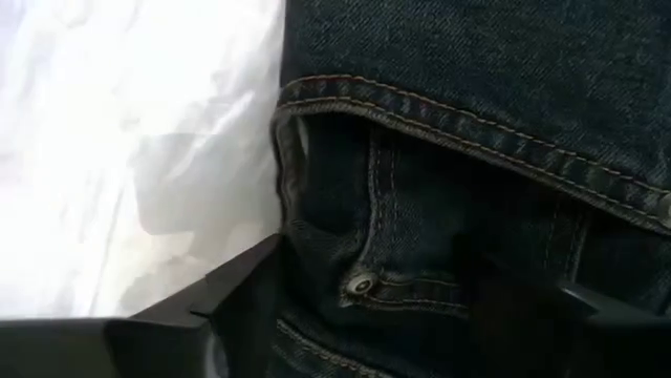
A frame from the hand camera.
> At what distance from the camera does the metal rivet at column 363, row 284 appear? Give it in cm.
9.9 cm
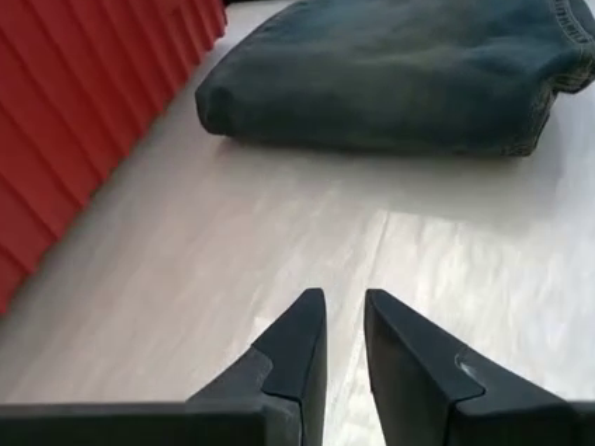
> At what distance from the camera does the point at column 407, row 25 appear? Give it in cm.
37.3 cm
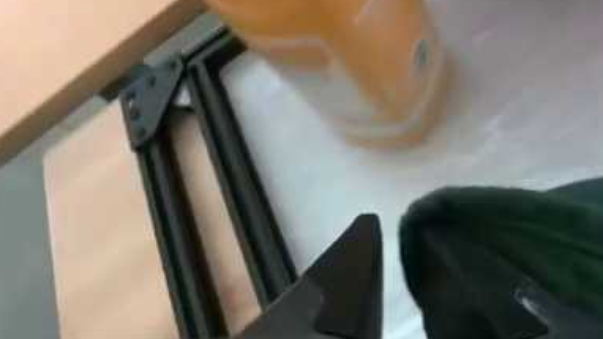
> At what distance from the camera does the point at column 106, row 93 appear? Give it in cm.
40.1 cm
